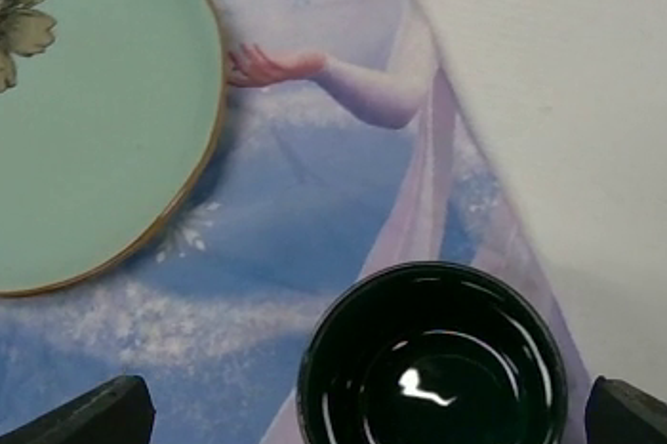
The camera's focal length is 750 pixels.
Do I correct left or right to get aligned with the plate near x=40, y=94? left
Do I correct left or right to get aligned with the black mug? right
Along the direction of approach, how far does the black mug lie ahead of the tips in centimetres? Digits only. 9.4
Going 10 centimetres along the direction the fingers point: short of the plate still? yes
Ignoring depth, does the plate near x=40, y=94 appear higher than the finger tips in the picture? yes
